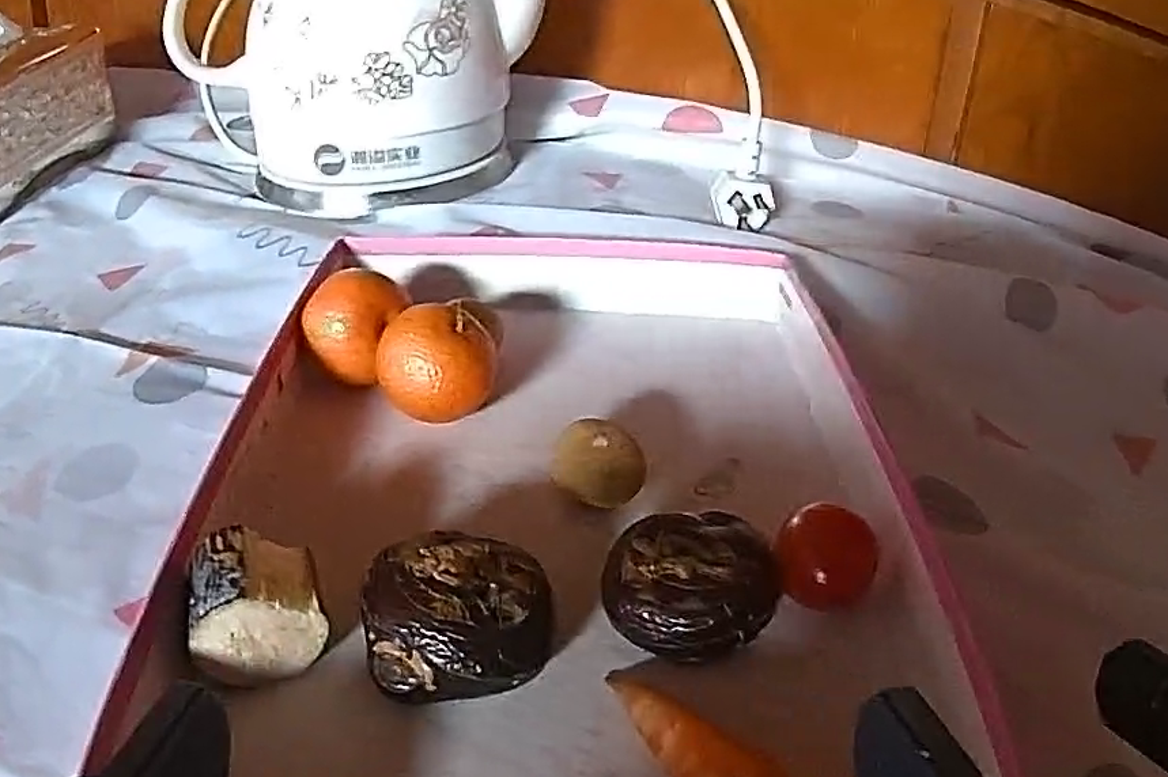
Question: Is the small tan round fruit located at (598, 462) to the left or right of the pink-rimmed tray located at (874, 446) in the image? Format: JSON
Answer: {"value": "left"}

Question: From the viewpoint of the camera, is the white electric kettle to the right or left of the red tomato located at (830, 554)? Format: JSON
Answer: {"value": "left"}

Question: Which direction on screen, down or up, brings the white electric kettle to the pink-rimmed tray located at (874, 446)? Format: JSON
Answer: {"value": "down"}

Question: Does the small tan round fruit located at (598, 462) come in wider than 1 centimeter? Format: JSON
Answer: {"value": true}

